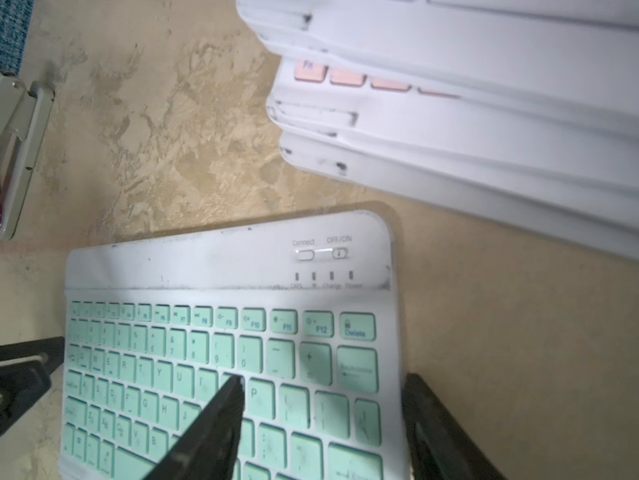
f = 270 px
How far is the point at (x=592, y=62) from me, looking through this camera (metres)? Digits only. 0.060
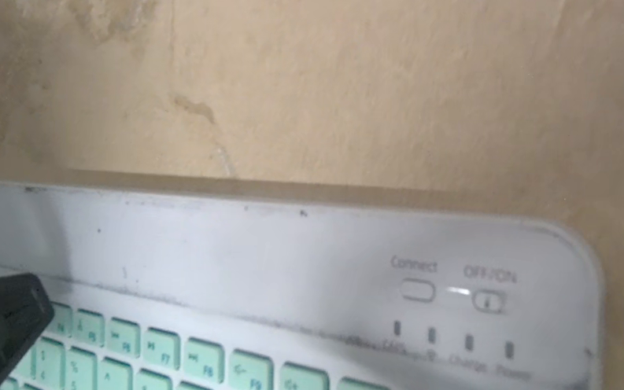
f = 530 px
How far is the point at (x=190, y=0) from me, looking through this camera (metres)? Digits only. 0.156
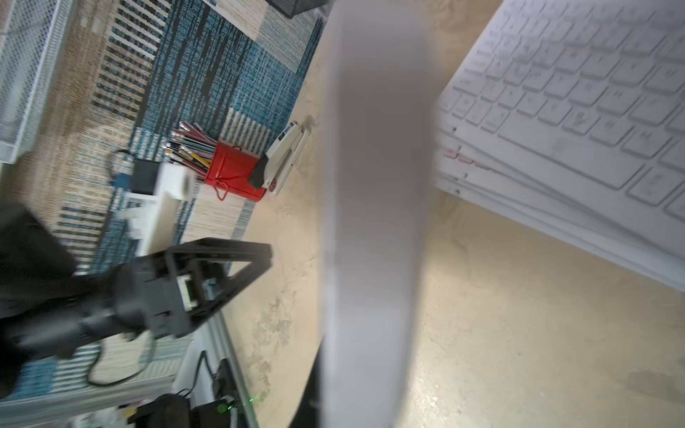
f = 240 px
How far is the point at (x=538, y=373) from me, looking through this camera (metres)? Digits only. 0.175
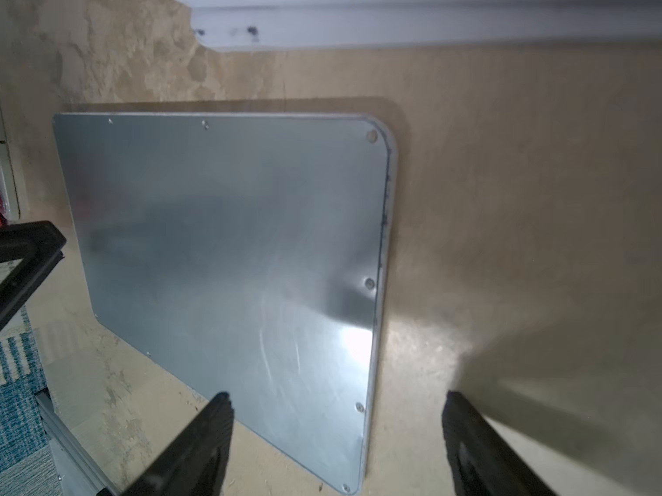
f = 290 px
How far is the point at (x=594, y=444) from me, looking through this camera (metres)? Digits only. 0.082
